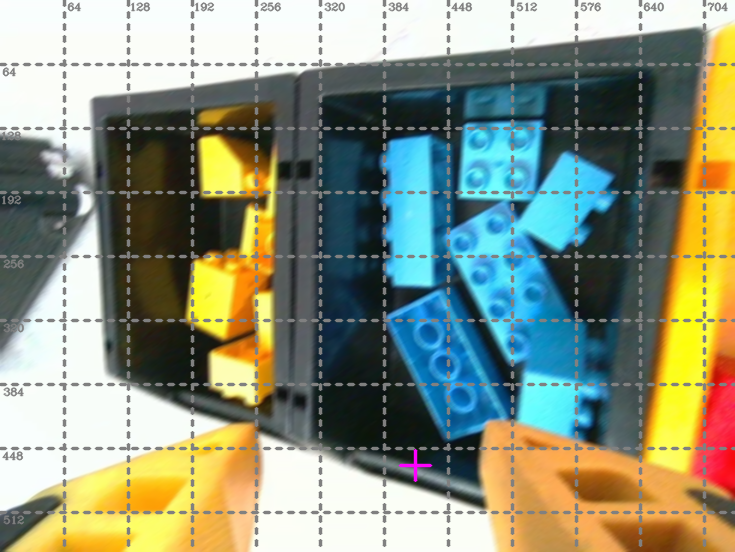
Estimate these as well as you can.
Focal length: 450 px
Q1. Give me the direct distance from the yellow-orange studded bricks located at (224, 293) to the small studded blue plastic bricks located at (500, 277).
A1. 0.147 m

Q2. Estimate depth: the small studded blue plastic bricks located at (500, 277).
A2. 0.193 m

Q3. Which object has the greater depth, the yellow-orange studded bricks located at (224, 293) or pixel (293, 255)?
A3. the yellow-orange studded bricks located at (224, 293)

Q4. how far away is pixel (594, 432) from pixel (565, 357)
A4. 0.026 m

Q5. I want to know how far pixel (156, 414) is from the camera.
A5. 0.347 m

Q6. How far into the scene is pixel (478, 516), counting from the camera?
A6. 0.236 m

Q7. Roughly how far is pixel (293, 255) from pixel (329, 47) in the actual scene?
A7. 0.132 m

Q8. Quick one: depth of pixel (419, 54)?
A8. 0.218 m

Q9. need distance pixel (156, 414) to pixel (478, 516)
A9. 0.248 m

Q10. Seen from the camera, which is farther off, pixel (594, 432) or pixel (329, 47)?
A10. pixel (329, 47)

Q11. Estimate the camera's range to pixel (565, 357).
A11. 0.159 m

